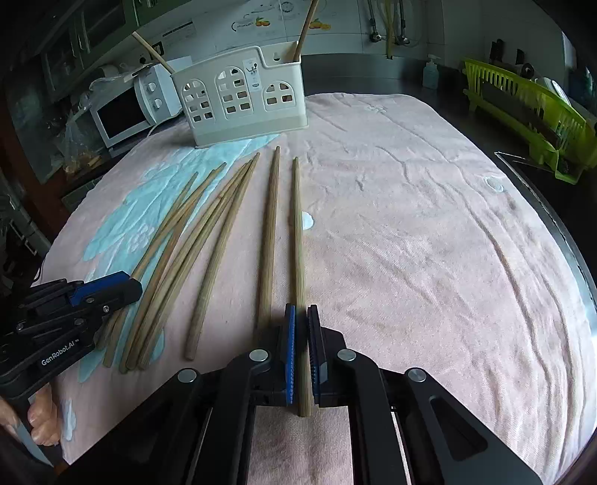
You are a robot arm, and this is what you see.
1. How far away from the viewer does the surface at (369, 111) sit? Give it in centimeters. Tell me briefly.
The surface at (369, 111) is at a depth of 35.0 cm.
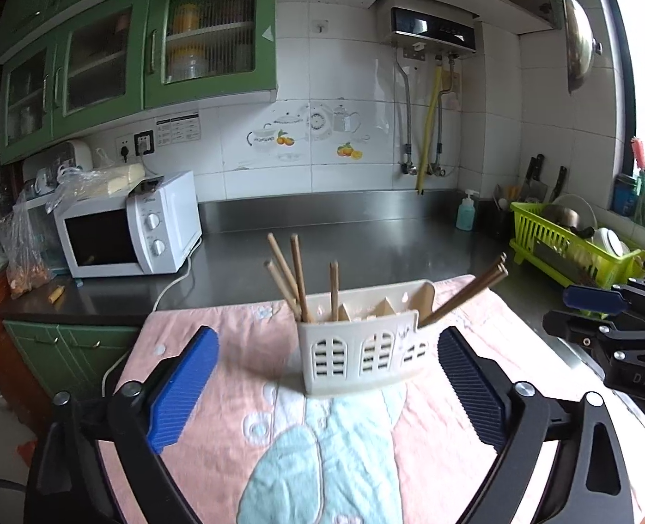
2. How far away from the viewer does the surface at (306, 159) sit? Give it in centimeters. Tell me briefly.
The surface at (306, 159) is at a depth of 102.2 cm.
